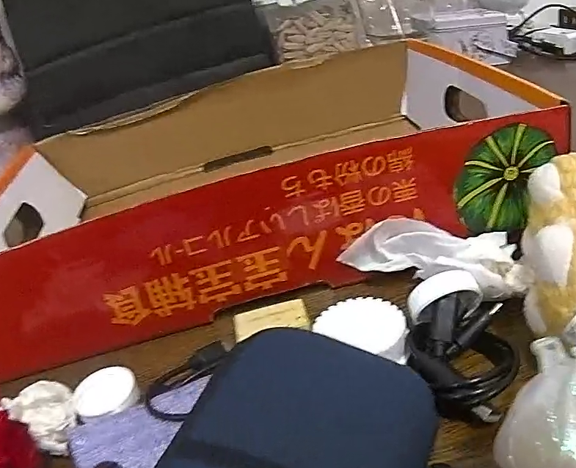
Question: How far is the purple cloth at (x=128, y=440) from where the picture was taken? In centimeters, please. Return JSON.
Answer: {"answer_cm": 18.8}

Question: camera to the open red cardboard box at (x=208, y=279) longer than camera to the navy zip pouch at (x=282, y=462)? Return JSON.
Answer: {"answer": true}

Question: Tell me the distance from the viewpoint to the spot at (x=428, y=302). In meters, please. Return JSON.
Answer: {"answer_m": 0.207}

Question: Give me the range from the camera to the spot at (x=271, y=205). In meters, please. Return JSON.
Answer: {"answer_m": 0.241}

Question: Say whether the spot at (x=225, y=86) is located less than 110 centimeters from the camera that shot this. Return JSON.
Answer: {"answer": true}

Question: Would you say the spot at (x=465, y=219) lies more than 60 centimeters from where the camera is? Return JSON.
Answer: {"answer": false}

